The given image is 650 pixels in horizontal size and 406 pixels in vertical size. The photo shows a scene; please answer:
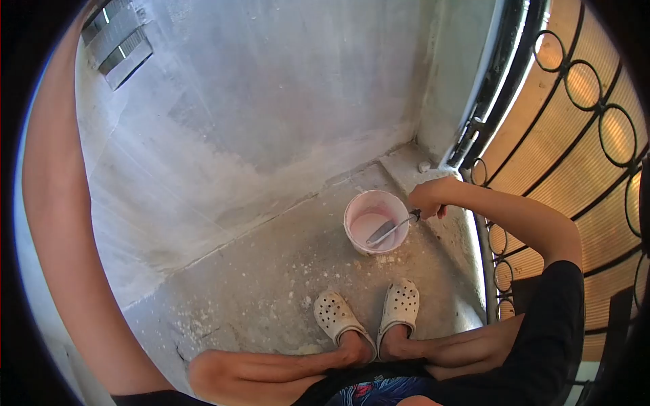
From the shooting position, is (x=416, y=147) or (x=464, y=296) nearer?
(x=464, y=296)

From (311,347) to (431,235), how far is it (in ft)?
1.77

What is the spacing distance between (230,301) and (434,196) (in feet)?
2.34

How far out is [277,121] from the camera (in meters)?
0.41

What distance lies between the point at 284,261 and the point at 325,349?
12.88 inches

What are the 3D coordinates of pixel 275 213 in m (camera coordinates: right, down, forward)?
(-0.212, 0.026, 0.711)

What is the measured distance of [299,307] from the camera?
609 mm

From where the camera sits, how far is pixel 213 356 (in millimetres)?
277

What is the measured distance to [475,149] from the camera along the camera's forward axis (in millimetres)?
554

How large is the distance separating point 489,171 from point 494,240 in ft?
0.69

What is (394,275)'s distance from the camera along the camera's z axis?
2.033 ft

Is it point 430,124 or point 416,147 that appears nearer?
point 430,124

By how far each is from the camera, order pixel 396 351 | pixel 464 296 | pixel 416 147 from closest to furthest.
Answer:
pixel 396 351 → pixel 464 296 → pixel 416 147

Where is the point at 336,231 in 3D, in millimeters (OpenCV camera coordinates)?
(2, 85, 687)

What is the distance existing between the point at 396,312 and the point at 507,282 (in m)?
0.34

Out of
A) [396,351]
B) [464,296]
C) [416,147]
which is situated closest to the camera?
[396,351]

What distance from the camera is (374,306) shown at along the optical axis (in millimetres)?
595

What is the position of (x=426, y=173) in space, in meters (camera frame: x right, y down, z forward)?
(0.329, -0.117, 0.706)

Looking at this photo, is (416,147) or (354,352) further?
(416,147)

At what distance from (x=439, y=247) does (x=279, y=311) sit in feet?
1.85

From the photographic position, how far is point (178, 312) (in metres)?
0.61

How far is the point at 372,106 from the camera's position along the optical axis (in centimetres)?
51.3

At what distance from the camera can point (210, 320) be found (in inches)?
23.52
